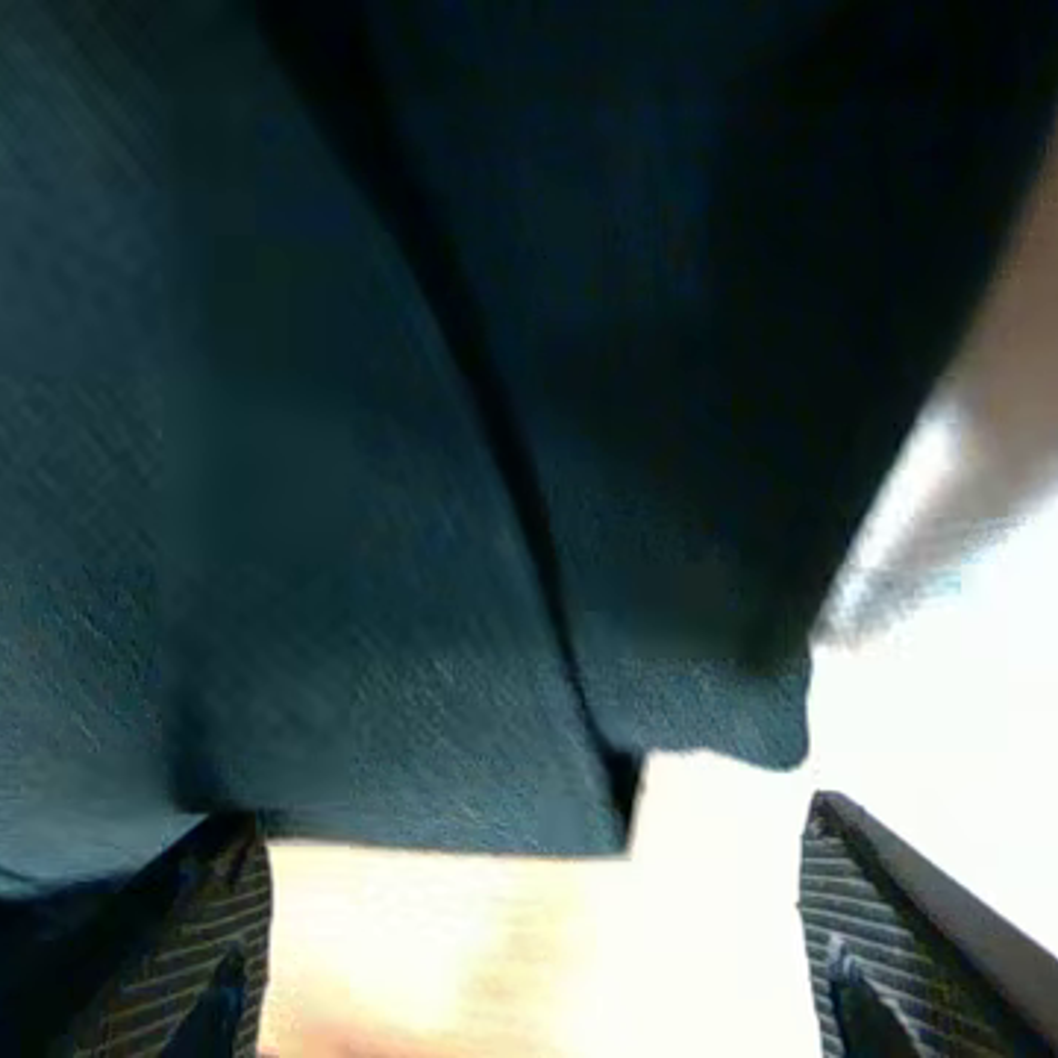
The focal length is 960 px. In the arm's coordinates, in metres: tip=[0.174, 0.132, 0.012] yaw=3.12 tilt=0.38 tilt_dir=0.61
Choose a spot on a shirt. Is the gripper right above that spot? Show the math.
Shirt: pixel (42, 442)
Spot straight below the gripper: (561, 783)
Offset right in the picture ≈ -0.046 m
Offset up in the picture ≈ 0.040 m
Picture right, in the arm's axes = (cos(yaw), sin(yaw)) = (cos(3.12), sin(3.12)) = (-1.000, 0.022)
Picture up, in the arm's axes = (-sin(yaw), cos(yaw)) = (-0.022, -1.000)
Move = offset right * picture right + offset up * picture up = -0.046 * (-1.000, 0.022) + 0.040 * (-0.022, -1.000) = (0.045, -0.041) m
Goal = tip + move = (0.174, 0.132) + (0.045, -0.041) = (0.219, 0.091) m
Distance to move = sqrt(0.045^2 + (-0.041)^2) = 0.061 m
Lined up (within 0.02 m)? 0.061 >= 0.02, so no
